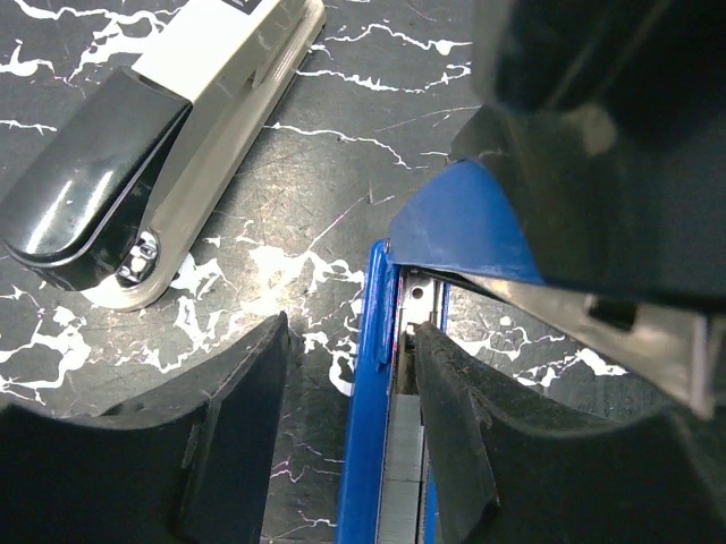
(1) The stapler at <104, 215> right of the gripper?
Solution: No
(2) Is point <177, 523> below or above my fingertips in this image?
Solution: Below
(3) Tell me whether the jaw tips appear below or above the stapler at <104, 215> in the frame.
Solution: Below
